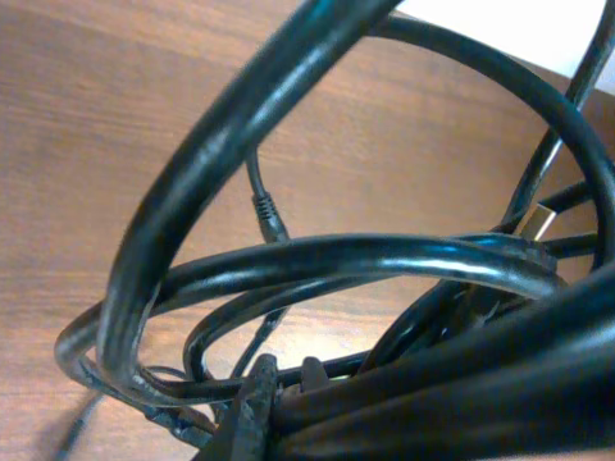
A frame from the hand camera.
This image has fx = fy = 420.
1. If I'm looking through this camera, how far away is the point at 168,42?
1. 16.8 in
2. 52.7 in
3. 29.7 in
1.
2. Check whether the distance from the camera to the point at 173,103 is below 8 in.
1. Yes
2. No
2.
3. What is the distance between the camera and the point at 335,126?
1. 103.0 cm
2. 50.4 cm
2.
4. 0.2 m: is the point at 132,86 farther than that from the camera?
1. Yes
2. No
1.
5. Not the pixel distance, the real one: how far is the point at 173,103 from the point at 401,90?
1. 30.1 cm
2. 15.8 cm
1.
